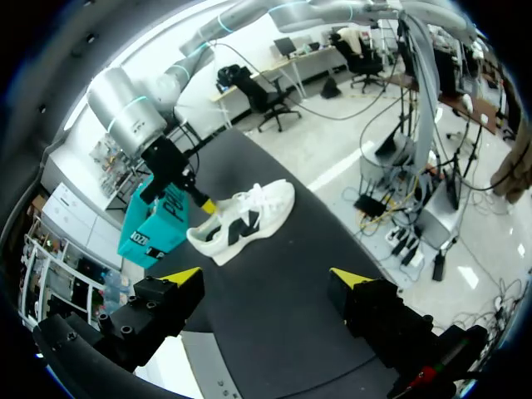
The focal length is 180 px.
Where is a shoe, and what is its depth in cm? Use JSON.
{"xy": [246, 218], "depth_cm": 39.2}
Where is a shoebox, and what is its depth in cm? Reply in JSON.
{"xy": [154, 229], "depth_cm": 48.4}
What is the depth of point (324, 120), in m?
2.00
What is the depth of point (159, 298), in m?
0.06
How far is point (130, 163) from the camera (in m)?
2.32
